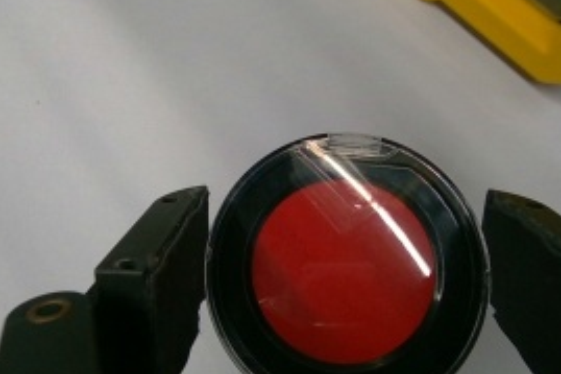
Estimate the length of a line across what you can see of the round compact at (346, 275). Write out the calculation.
Actual size ≈ 5.0 cm
Endpoints: (207, 275), (486, 275)
Size in the image = 486 - 207 = 279 px
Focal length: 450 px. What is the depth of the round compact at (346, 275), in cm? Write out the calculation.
Depth = focal length · actual size / size in the image = 450 · 5.0 / 279 = 8.1 cm
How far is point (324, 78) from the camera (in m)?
0.202
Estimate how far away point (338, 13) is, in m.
0.215
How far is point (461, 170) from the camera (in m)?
0.185
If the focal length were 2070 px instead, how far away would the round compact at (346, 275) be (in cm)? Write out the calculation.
Depth = focal length · actual size / size in the image = 2070 · 5.0 / 279 = 37.1 cm
